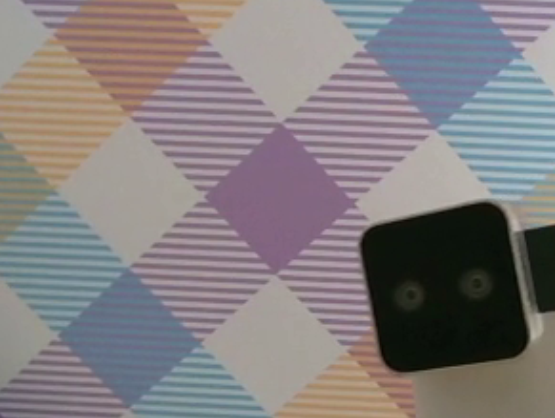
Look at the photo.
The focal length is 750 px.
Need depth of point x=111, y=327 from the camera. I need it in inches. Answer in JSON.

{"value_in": 25.2}

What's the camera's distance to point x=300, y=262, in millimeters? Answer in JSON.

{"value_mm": 626}

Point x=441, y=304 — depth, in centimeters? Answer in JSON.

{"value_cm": 19.0}

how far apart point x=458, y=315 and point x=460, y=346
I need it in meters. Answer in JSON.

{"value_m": 0.008}

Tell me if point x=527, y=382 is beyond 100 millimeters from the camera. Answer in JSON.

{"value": true}

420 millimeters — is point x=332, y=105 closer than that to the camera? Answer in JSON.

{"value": false}

